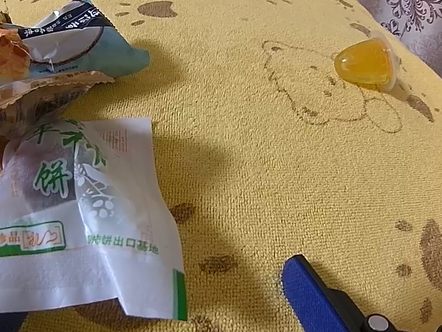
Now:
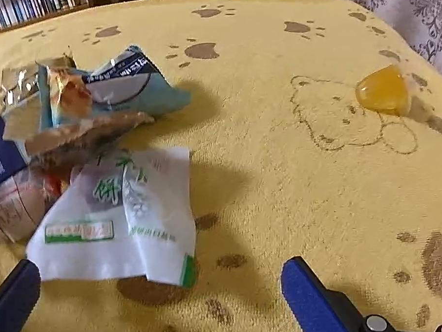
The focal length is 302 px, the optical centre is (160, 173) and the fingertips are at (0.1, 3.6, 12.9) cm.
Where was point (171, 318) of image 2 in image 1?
out of view
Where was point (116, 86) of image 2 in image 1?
[61, 41]
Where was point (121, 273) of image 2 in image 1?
[81, 297]
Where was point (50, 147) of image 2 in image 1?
out of view
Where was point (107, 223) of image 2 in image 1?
[55, 226]
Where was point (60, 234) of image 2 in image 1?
out of view
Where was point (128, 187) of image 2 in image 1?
[83, 175]
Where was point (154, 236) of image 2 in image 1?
[128, 247]
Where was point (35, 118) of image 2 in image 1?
out of view
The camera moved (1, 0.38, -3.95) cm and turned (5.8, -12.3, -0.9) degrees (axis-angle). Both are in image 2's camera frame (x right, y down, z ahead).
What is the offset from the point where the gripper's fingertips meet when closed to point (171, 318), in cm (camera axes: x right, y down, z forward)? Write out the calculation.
In image 1: out of view, so can't triangulate
Depth by eye: about 12.5 cm
Right of the camera: about 0.5 cm
Down from the camera: about 6.5 cm
From the fingertips = (right, down, depth) - fingertips = (0.5, 6.5, 12.5) - (0.1, 3.6, 12.9) = (0.4, 2.9, -0.4) cm
If I closed now, would that point be between the fingertips? no
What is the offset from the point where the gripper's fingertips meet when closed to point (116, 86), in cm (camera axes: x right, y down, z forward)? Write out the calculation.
In image 1: (61, 41)
Lens distortion: too large to triangulate
Depth by eye: about 19.5 cm
Right of the camera: about -2.9 cm
Down from the camera: about -5.9 cm
From the fingertips = (right, down, depth) - fingertips = (-2.9, -5.9, 19.5) - (0.1, 3.6, 12.9) = (-3.0, -9.5, 6.6) cm
If I closed now, would that point be between the fingertips? no
